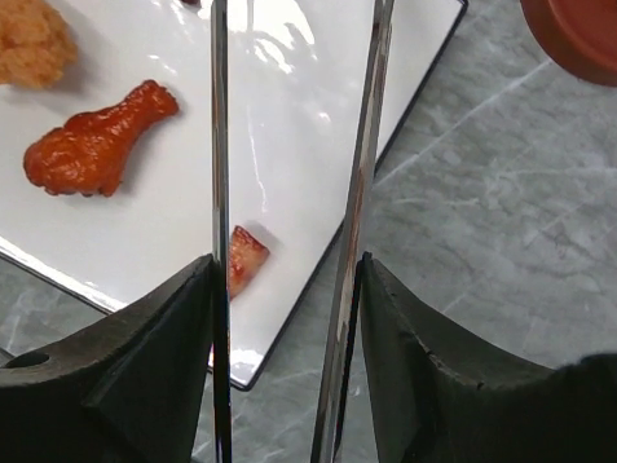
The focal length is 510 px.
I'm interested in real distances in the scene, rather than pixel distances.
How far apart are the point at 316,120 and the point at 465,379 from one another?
0.658 ft

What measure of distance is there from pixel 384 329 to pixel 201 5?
0.202m

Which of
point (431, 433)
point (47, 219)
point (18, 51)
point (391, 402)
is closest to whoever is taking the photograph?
point (431, 433)

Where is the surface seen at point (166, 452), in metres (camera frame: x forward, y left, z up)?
(0.100, 0.028, -0.043)

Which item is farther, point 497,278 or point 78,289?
point 497,278

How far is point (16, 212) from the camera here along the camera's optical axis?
239 millimetres

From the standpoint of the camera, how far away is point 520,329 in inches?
11.02

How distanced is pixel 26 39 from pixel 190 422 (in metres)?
0.174

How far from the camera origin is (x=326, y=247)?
251 millimetres

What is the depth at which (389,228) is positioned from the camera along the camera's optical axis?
0.269 meters

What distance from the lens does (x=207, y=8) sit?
0.790 feet

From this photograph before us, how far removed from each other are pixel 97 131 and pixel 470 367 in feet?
0.660

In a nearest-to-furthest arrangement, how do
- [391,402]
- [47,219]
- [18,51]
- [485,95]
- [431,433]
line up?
[431,433] < [391,402] < [18,51] < [47,219] < [485,95]

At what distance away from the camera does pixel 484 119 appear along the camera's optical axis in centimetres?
26.9

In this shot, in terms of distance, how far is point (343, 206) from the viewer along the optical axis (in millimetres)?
251

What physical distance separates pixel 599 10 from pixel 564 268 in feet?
0.445

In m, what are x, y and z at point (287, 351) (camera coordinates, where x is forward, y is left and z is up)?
(0.270, 0.011, -0.062)

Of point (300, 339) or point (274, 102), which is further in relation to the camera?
point (300, 339)

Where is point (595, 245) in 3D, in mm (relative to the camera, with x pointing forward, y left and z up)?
(280, -158, -7)

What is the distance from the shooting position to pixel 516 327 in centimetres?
28.0

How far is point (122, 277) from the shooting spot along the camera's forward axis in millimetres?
246

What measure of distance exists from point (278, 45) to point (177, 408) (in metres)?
0.187

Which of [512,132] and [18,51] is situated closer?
[18,51]
